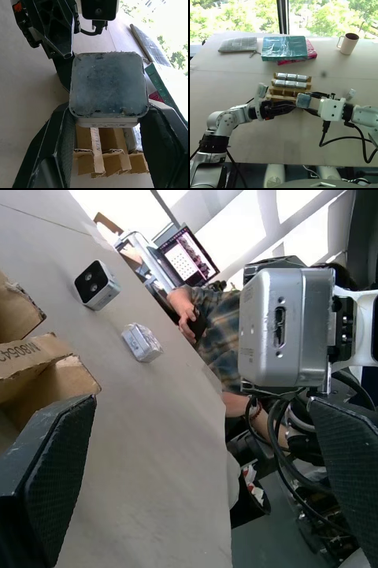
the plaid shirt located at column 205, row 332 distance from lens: 106 centimeters
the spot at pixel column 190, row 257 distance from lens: 150 centimeters
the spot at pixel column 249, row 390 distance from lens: 14 centimeters
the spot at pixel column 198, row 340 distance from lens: 104 centimeters
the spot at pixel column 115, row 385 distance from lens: 27 centimeters
